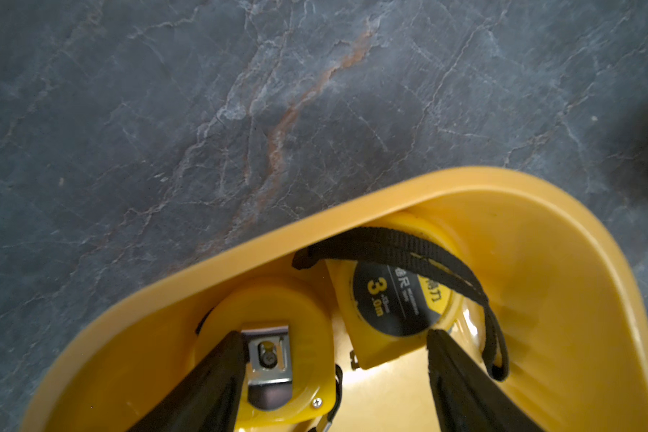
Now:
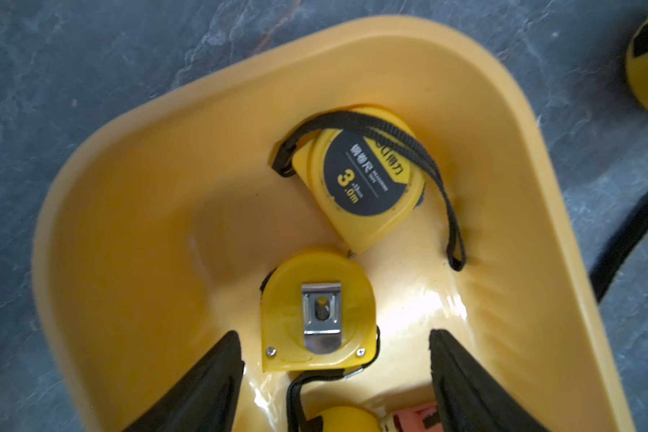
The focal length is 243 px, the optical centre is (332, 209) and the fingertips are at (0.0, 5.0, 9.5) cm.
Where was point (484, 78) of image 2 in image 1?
[572, 227]
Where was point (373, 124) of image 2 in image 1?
[420, 252]
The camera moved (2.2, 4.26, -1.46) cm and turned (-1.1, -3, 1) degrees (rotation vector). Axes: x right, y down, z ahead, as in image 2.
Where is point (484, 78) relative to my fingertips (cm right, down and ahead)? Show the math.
Same point in image 1: (572, 227)
Lens distortion: small
With the camera's turn undone = (572, 227) rotated by (1.1, 3, -1) degrees = (598, 219)
Shift in y = 219 - 78 = 141 px
Pixels from centre = 219 - 209 = 10 px
Depth = (focal length × move down - pixels from centre × move ahead) / shift = (243 × 4.26 - 10 × (-1.46)) / 141 = (1035.18 - (-14.6)) / 141 = 1049.78 / 141 = 7.4 cm
Right of the camera ≈ 4.6 cm
Down from the camera ≈ -3.8 cm
From the fingertips = (right, down, depth) - fingertips = (4.6, -3.8, 7.4) - (0.0, 5.0, 9.5) = (4.6, -8.8, -2.1) cm
Between the fingers? no
